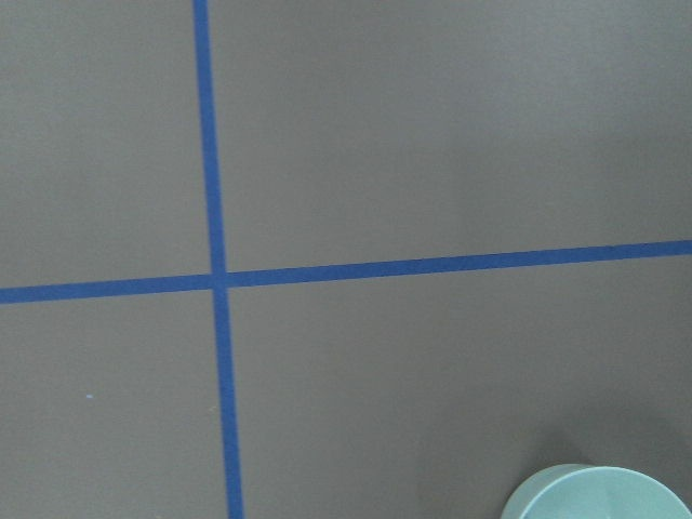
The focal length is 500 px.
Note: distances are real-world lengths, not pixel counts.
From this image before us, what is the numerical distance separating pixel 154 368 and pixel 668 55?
42.4 cm

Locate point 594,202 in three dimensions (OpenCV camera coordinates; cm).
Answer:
(17.3, -4.1, 35.1)

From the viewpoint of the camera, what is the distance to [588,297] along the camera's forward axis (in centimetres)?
34.4

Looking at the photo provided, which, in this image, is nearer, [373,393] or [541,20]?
[373,393]

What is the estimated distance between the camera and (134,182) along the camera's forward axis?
1.096 feet

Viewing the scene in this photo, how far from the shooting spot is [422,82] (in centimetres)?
35.2

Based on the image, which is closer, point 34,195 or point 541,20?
point 34,195

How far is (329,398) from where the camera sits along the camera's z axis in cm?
32.8

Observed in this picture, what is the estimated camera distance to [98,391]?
12.61 inches

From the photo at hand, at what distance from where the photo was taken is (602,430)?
33.5cm

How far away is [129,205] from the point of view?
0.333m

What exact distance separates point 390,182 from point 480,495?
0.216 meters

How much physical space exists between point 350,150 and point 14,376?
0.263 meters

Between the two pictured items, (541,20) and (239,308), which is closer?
(239,308)

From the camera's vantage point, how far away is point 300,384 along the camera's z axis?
328mm

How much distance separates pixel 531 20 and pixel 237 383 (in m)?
0.328

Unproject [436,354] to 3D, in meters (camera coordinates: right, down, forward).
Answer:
(0.060, 0.062, 0.334)

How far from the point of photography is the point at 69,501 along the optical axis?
0.313 meters

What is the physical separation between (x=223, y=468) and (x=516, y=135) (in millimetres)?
298

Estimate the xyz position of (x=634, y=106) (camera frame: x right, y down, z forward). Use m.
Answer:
(0.207, -0.112, 0.360)

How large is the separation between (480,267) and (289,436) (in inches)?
6.66
